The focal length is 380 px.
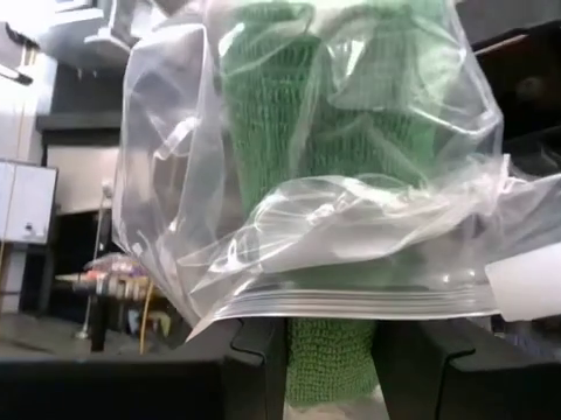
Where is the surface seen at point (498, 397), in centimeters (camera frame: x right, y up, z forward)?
(2.6, -2.3, 4.5)

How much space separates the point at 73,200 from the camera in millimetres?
3927

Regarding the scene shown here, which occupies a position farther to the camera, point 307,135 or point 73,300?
point 73,300

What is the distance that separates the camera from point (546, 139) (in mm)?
143

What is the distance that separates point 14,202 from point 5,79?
120.4cm

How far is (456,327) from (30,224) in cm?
466.7

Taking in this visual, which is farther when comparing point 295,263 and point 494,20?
point 494,20

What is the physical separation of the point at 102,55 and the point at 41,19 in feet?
1.55

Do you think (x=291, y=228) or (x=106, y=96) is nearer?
(x=291, y=228)

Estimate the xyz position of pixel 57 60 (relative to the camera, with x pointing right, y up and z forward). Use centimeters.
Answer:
(-207.9, 140.3, 353.4)

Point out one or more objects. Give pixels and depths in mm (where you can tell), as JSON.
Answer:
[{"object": "bandage", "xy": [373, 142], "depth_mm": 82}, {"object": "clear plastic bag", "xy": [373, 239]}]

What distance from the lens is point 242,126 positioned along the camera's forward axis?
0.09 m

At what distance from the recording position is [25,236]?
12.769 feet

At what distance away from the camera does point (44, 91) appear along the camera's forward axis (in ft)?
12.05

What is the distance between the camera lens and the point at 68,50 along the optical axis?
3288 mm

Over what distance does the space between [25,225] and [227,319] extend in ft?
15.21

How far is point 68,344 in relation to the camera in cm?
343.9

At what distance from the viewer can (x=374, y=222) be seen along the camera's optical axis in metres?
0.08
